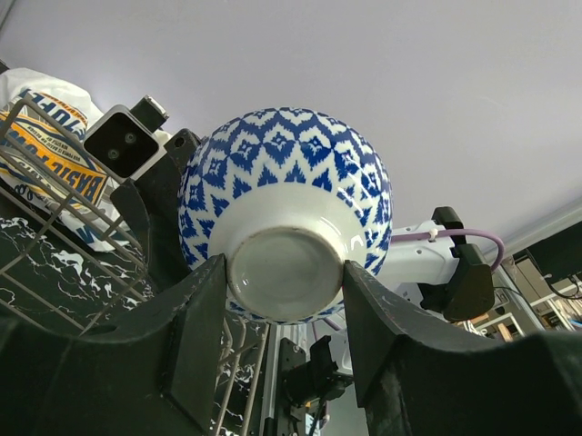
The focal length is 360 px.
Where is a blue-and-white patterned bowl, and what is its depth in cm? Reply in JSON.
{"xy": [284, 193], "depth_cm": 13.7}
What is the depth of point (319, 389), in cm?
60.4
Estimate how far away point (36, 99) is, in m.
0.53
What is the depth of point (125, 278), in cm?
53.1
